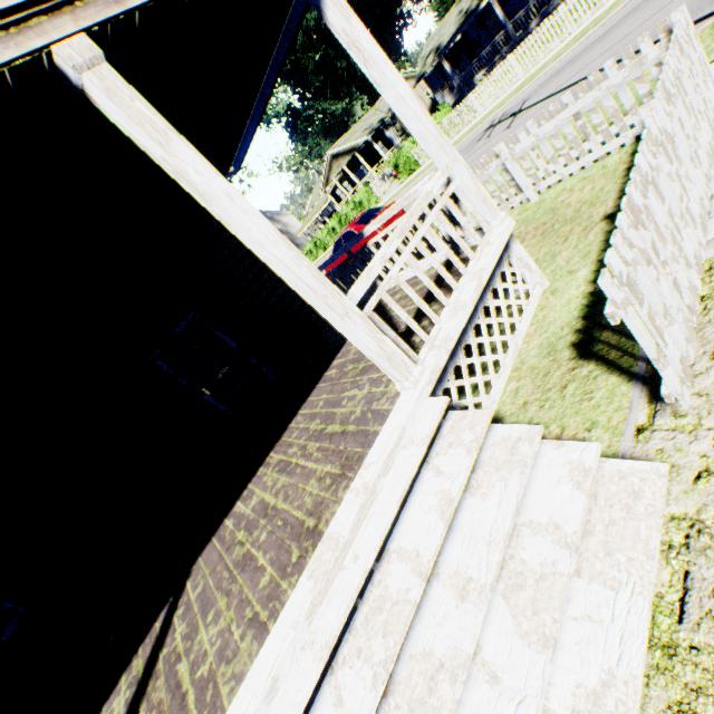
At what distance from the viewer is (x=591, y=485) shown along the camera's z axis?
7.56 ft

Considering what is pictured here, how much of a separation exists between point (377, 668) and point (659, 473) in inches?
81.9

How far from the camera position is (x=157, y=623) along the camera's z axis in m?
4.14

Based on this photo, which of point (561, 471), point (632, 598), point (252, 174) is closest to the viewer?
point (632, 598)

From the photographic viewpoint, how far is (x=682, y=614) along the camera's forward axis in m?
1.88

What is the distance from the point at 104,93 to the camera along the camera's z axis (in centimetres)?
231

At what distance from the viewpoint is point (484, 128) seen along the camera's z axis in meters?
16.6

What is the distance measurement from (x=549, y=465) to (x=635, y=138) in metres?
5.75

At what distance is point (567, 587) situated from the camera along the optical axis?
79.7 inches

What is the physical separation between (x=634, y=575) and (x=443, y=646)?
3.77ft

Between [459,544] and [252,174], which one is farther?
[252,174]

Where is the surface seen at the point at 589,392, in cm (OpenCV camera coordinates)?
(209, 32, 321)

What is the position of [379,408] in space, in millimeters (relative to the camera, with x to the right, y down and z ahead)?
(236, 535, 3684)

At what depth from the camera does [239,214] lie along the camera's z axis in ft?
8.73

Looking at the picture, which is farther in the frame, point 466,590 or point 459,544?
point 459,544

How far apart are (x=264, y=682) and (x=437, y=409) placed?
2146 millimetres

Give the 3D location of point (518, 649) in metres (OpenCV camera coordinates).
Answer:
(0.90, 1.63, 1.98)

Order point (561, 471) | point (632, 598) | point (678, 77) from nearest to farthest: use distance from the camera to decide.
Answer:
point (632, 598)
point (561, 471)
point (678, 77)

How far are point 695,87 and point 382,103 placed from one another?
44.9 meters

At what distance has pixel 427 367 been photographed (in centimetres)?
336

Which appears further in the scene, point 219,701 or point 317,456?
point 317,456

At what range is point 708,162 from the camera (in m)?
3.78

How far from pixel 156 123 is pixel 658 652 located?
434cm
